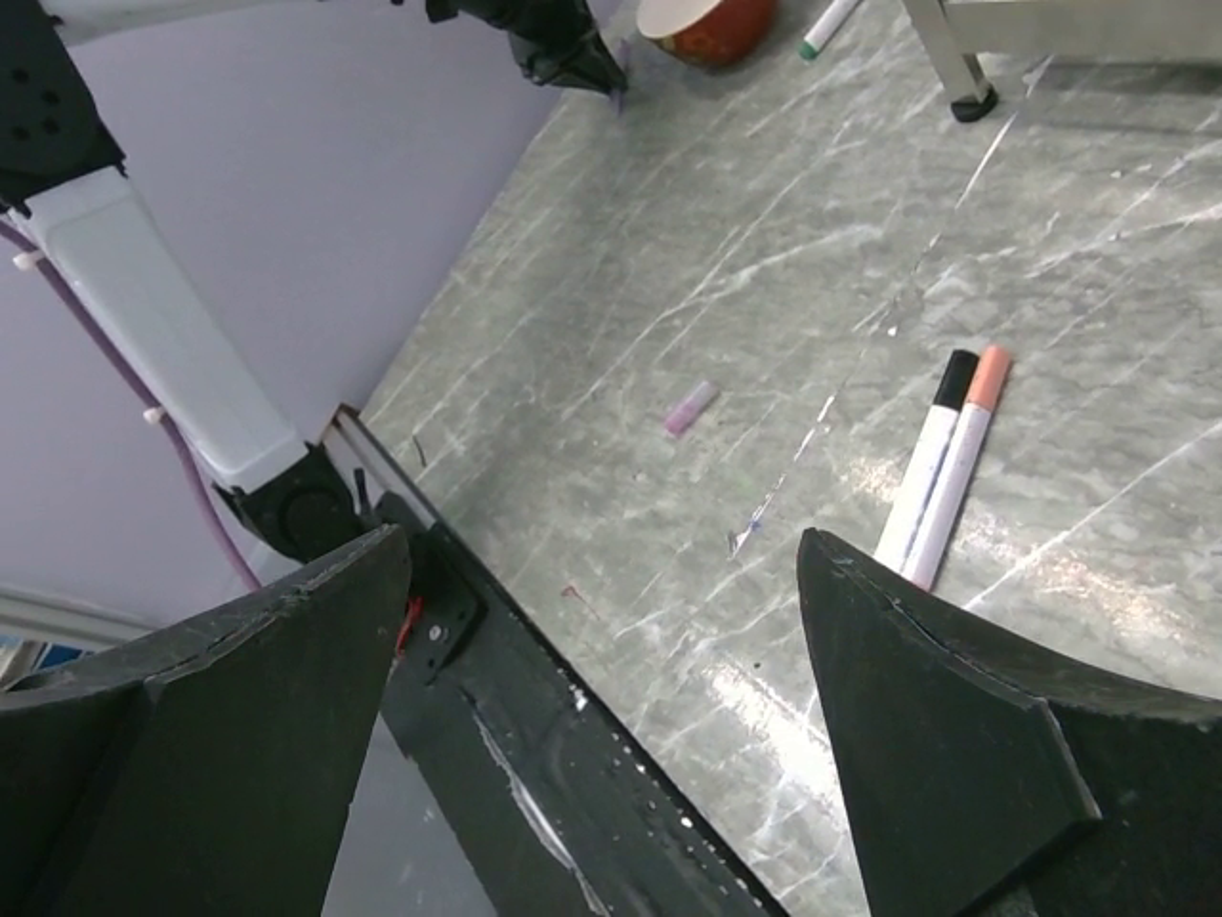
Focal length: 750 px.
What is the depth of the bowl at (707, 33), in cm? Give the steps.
Physical size ≈ 9.5 cm
Edges: (642, 33), (766, 33)
Apparent size = 766 - 642 = 124 px
Depth = focal length · physical size / apparent size = 750 · 9.5 / 124 = 57.5 cm
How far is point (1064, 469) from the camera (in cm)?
31.1
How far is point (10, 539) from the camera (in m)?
0.67
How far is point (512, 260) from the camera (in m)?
0.70
